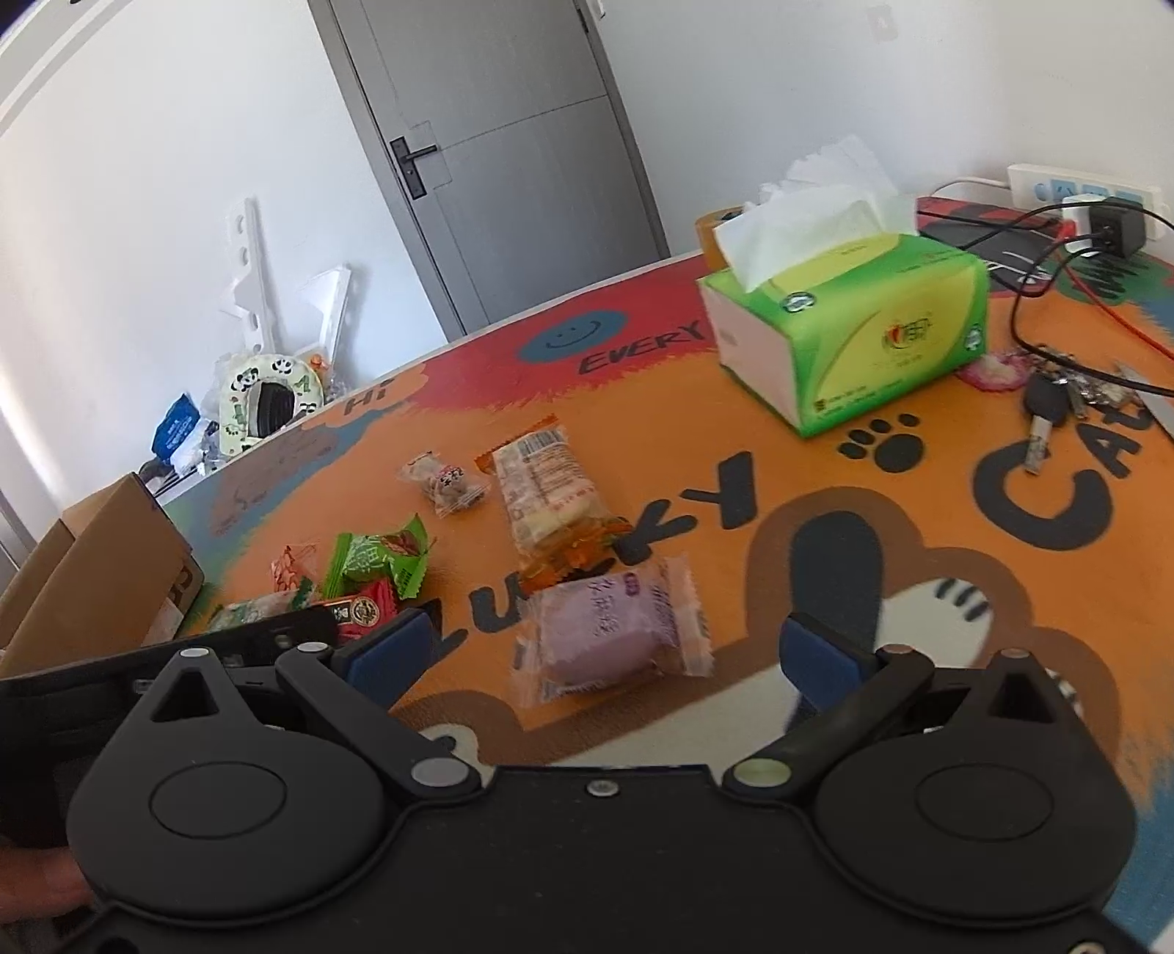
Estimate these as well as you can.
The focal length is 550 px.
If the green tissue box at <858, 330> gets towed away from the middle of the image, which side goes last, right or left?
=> left
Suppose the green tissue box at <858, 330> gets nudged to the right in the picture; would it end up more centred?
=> no
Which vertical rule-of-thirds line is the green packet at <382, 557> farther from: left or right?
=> right
